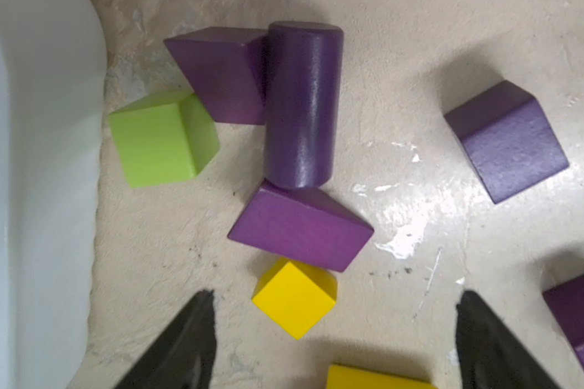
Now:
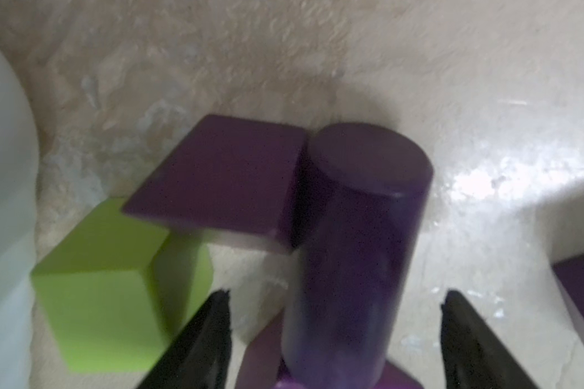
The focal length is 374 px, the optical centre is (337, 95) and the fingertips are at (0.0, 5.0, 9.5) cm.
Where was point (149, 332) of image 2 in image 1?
[182, 150]
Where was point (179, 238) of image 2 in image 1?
[196, 103]
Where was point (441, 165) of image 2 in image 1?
[360, 47]
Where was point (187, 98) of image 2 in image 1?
[197, 18]
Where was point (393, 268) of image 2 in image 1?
[327, 81]
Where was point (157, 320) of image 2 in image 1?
[186, 141]
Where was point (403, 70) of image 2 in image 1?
out of view
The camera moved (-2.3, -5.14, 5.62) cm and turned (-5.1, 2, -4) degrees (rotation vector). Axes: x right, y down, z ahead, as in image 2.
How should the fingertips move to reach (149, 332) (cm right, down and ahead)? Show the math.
In image 1: (182, 150)
Lens distortion: small
With the camera's turn undone = (182, 150) rotated by (5.1, -2, 4) degrees = (165, 106)
Shift in y = 106 − 332 = -226 px
Pixels from centre = 106 − 95 = 11 px
Depth = (focal length × move down − pixels from centre × move ahead) / shift = (374 × (-5.14) − 11 × 5.62) / (-226) = (-1922.36 − 61.82) / (-226) = -1984.18 / (-226) = 8.8 cm
Right of the camera ≈ -4.4 cm
Down from the camera ≈ 5.2 cm
Offset = (right, down, depth) − fingertips = (-4.4, 5.2, 8.8) − (0.0, 5.0, 9.5) = (-4.4, 0.2, -0.7) cm
Would the fingertips close on that exact spot? maybe
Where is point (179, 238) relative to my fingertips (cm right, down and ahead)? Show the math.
In image 1: (196, 103)
Lens distortion: small
With the camera's turn undone = (196, 103) rotated by (5.1, -2, 4) degrees = (181, 59)
Shift in y = 59 − 238 = -179 px
Pixels from centre = 59 − 95 = -36 px
Depth = (focal length × move down − pixels from centre × move ahead) / shift = (374 × (-5.14) − (-36) × 5.62) / (-179) = (-1922.36 − (-202.32)) / (-179) = -1720.04 / (-179) = 9.6 cm
Right of the camera ≈ -4.1 cm
Down from the camera ≈ 3.4 cm
Offset = (right, down, depth) − fingertips = (-4.1, 3.4, 9.6) − (0.0, 5.0, 9.5) = (-4.1, -1.6, 0.1) cm
Would the fingertips close on that exact spot? maybe
